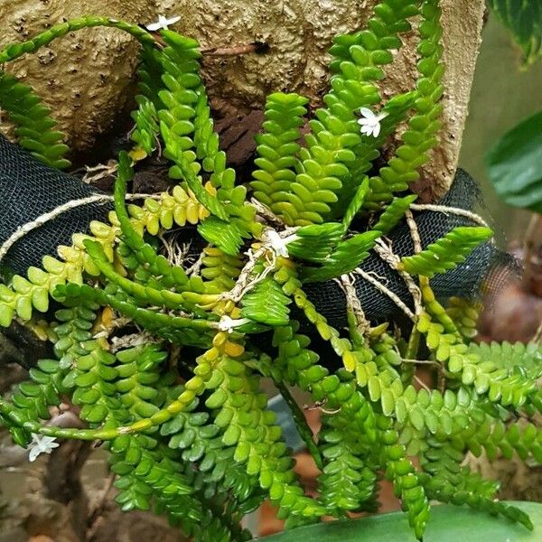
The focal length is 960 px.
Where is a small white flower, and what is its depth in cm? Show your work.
Location: (279, 242)
Edges: (266, 235), (287, 247)
Size in pixels = sqrt((287 - 266)**2 + (247 - 235)**2) = 24 px
Actual size ~ 1.7 cm
Depth = focal length * actual size / size in pixels = 960 * 1.7 / 24 = 68.0 cm
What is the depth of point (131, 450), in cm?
68.8
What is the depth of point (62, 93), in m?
0.798
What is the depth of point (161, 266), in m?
0.662
